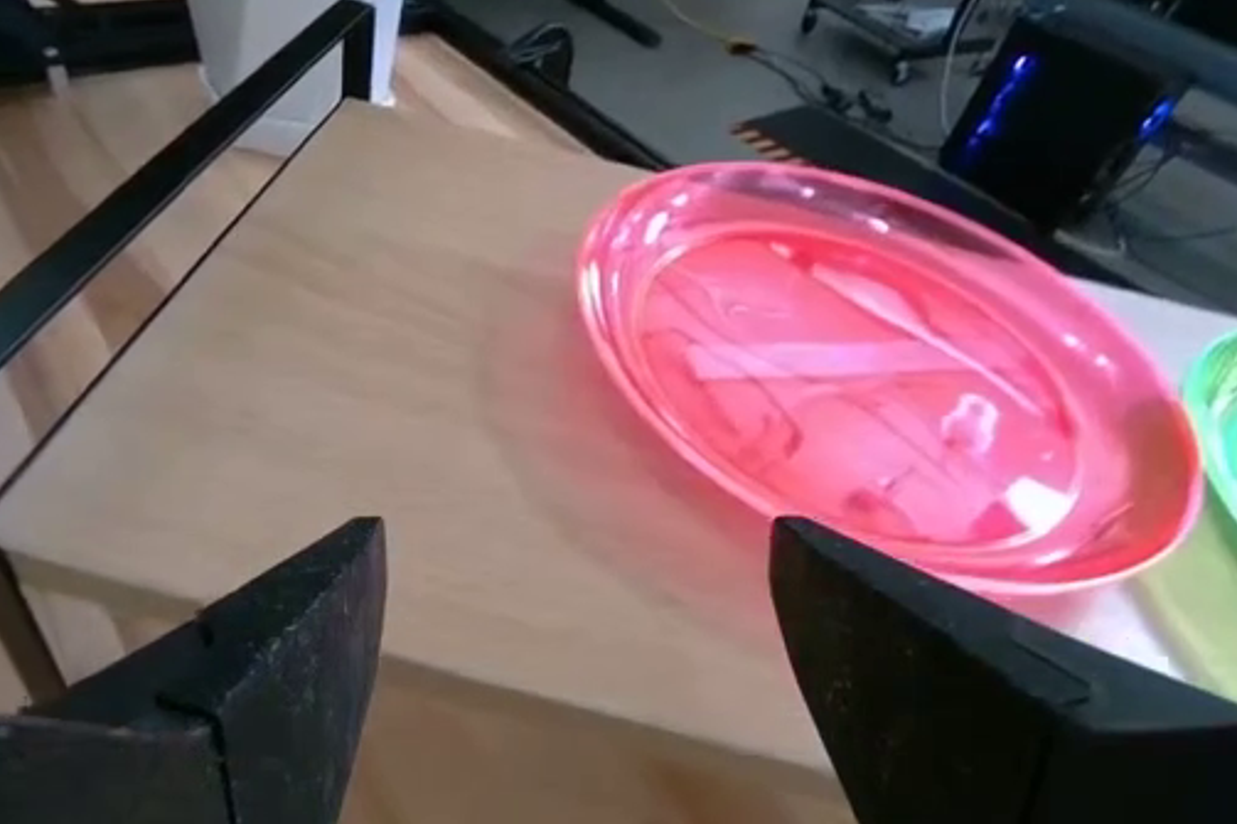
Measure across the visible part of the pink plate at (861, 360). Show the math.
True span ~ 15.4 cm
Edge pixels: (578, 265), (1201, 481)
Apparent span = sqrt((1201 - 578)**2 + (481 - 265)**2) = 659 px
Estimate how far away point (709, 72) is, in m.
3.097
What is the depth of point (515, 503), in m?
0.166
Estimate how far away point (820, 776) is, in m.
0.137
